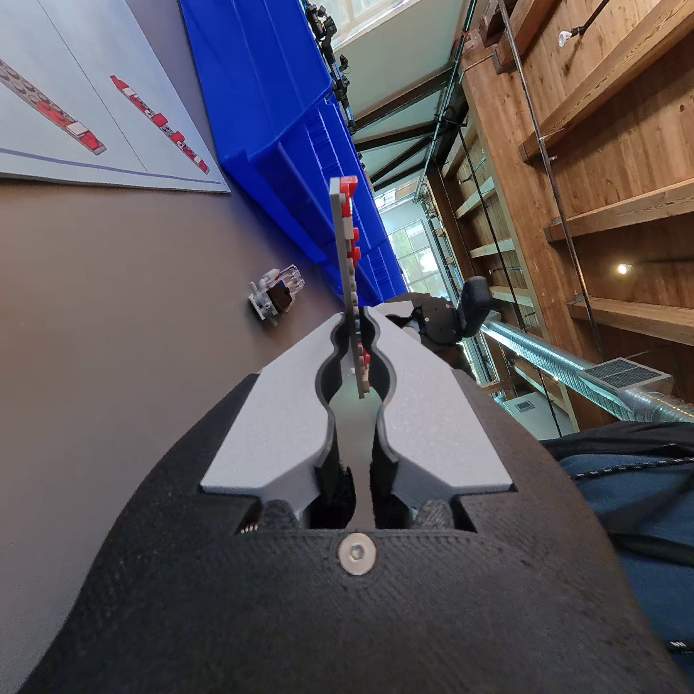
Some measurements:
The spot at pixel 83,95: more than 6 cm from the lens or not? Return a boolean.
true
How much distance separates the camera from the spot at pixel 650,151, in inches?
Roughly 109.3 in from the viewpoint.
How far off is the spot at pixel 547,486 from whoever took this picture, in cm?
Its depth is about 6.3 cm.
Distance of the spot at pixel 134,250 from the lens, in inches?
It's roughly 5.2 in from the lens.
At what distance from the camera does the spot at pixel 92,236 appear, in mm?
I'd say 116 mm.
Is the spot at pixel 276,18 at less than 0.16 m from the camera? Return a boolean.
false
